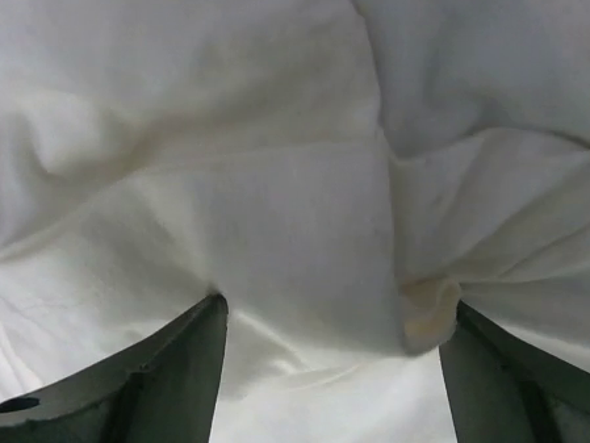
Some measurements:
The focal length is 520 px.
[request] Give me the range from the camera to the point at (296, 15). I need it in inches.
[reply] 4.0 inches
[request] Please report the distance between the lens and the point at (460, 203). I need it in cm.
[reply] 11.4 centimetres
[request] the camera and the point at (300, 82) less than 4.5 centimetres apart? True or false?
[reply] false
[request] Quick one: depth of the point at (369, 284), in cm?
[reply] 12.8 centimetres
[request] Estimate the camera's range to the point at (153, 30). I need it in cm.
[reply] 11.1 centimetres
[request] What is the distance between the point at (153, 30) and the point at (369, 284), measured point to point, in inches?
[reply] 3.0 inches
